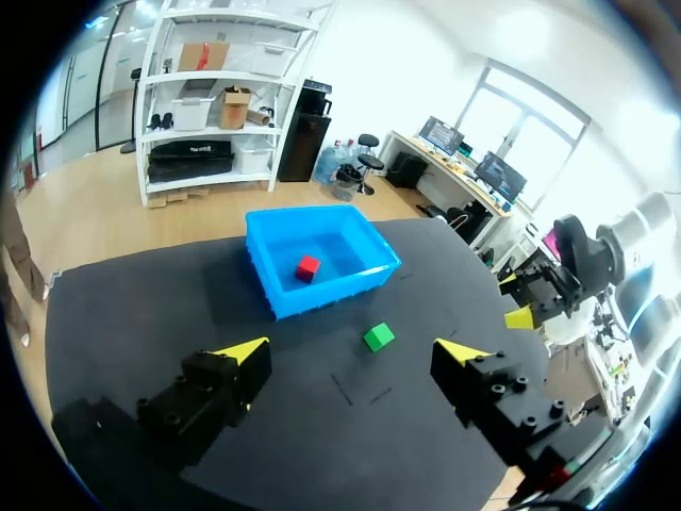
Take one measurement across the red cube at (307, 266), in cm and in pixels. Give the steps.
Actual span: about 4.4 cm
Endpoints: (301, 280), (313, 257)
Span in the image = sqrt((313 - 301)^2 + (280 - 257)^2) = 26 px
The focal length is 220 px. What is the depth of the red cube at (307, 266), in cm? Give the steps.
Depth = focal length * actual span / span in the image = 220 * 4.4 / 26 = 37.2 cm
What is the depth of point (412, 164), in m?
2.710
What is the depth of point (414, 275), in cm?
49.6
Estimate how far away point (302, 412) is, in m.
0.222
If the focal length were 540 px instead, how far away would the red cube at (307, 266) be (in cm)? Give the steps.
Depth = focal length * actual span / span in the image = 540 * 4.4 / 26 = 91.4 cm
